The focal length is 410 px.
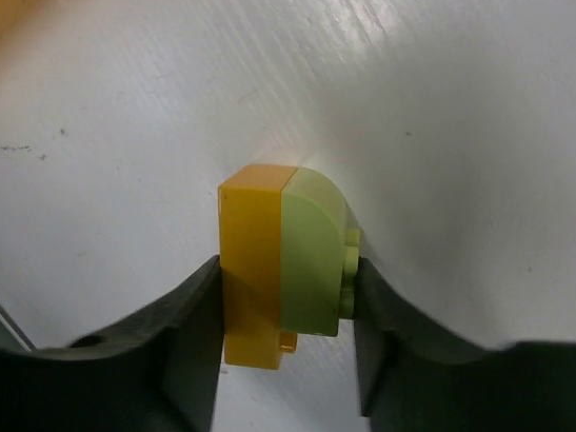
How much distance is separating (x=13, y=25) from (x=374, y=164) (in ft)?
0.466

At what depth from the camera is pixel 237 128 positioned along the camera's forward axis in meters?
0.148

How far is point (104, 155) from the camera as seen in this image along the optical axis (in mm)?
164

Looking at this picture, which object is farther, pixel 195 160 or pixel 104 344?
pixel 195 160

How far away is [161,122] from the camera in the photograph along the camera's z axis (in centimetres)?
15.4

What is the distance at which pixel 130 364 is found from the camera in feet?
0.214

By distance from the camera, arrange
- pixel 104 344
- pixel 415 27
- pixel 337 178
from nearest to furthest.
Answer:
pixel 104 344 < pixel 415 27 < pixel 337 178

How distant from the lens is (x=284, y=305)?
12.7 cm

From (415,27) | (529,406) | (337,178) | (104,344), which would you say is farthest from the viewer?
(337,178)

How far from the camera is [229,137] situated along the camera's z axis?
0.150 m

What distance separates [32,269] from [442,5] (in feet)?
0.647

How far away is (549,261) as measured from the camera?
5.44 inches

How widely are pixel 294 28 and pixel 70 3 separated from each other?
0.268 ft

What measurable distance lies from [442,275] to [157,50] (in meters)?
0.130

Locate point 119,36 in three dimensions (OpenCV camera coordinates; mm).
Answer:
(-60, -64, 147)

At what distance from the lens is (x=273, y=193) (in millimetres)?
116

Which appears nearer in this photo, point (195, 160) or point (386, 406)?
point (386, 406)

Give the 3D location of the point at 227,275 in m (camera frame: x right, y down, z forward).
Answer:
(-0.018, 0.018, 0.127)

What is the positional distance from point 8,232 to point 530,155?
211 millimetres

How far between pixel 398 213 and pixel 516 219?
39 mm

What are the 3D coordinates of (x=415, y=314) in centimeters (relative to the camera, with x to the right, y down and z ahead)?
(2.9, 2.2, 9.2)

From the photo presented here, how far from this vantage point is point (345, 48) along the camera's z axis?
0.132 meters
